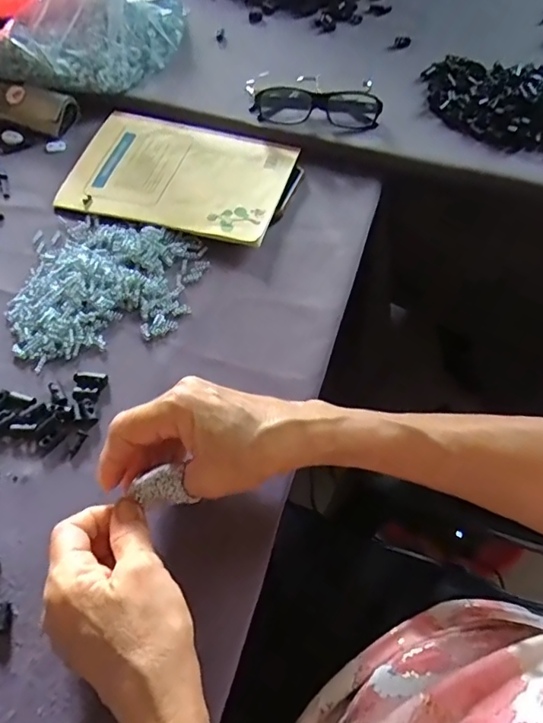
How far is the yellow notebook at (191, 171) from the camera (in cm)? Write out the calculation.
Edges: (78, 159), (280, 199)
Actual size ≈ 20.3 cm
Size in pixels = sqrt((280 - 78)^2 + (199 - 159)^2) = 206 px
Focal length ≈ 510 px
Distance from the camera = focal length * actual size / size in pixels = 510 * 20.3 / 206 = 50.3 cm
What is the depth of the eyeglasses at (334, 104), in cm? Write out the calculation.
Edges: (252, 104), (381, 112)
Actual size ≈ 13.4 cm
Size in pixels = sqrt((381 - 252)^2 + (112 - 104)^2) = 129 px
Distance from the camera = focal length * actual size / size in pixels = 510 * 13.4 / 129 = 53.0 cm
